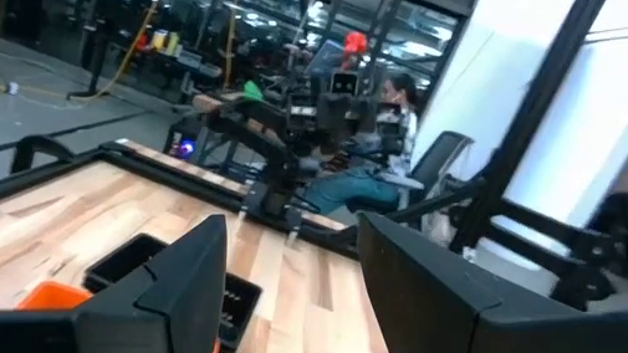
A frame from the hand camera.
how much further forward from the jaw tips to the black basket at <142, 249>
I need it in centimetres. 30.4 centimetres
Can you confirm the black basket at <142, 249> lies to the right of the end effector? no
